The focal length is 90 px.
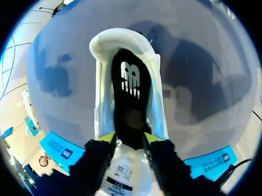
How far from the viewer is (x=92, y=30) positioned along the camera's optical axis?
0.14 metres

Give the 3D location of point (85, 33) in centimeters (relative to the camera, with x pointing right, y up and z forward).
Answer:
(-11.1, 16.4, 14.5)

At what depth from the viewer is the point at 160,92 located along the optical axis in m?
0.09

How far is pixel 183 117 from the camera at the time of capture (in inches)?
6.99

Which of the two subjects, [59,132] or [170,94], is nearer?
[170,94]

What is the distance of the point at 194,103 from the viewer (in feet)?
0.53

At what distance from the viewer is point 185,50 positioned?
12.7 centimetres

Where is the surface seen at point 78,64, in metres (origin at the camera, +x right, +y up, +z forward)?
(-0.131, 0.089, 0.177)

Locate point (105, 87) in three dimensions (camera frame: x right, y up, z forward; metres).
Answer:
(-0.031, 0.016, 0.105)

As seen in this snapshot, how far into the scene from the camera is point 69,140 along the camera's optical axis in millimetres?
322

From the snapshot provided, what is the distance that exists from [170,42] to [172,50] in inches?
0.63

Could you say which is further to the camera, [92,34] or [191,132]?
[191,132]

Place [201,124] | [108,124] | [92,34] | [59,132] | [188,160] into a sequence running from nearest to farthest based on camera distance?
1. [108,124]
2. [92,34]
3. [201,124]
4. [188,160]
5. [59,132]

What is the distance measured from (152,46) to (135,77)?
0.253 feet

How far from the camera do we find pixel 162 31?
12.2cm

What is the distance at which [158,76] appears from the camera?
0.08m

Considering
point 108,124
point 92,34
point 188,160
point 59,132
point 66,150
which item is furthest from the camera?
point 59,132

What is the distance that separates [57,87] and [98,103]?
24.9cm

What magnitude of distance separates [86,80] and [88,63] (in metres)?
0.04

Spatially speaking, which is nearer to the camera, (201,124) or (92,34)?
(92,34)

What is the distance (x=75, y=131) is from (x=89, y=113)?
14.2 cm

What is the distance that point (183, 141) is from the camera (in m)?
0.20

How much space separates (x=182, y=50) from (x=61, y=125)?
1.644ft
